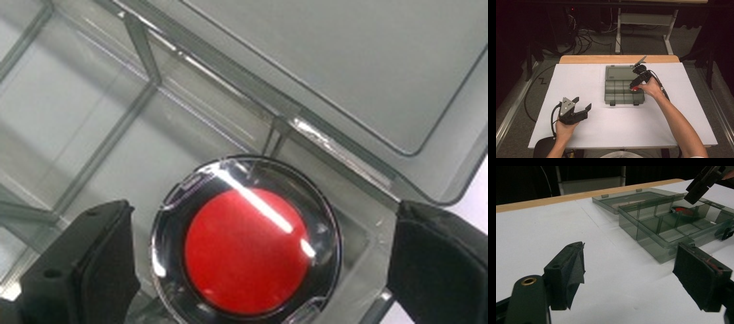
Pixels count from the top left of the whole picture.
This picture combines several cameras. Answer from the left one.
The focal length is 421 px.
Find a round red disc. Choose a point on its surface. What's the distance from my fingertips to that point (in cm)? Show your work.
Where the fingertips would meet: pixel (261, 244), depth ≈ 11.2 cm
Round red disc: pixel (248, 251), depth ≈ 13.2 cm
Forward = object depth - fingertip depth = 13.2 - 11.2 = 2.0 cm
Right of the fingertips ≈ -0.3 cm
Down from the fingertips ≈ 0.4 cm
Total distance = √(forward² + right² + down²) = √(2.0² + (-0.3)² + 0.4²) = 2.1 cm
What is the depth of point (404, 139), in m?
0.148
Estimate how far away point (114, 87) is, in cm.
14.9
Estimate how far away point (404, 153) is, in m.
0.148
